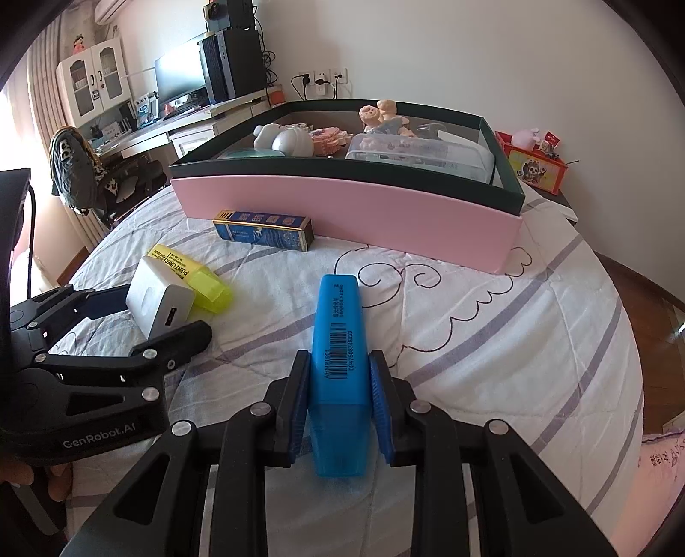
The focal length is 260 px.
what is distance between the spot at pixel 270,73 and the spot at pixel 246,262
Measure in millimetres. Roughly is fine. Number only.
1462

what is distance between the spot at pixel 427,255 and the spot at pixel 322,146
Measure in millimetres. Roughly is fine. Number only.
179

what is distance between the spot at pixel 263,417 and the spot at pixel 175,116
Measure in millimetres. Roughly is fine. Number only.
1693

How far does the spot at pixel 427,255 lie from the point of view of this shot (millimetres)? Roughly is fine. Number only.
166

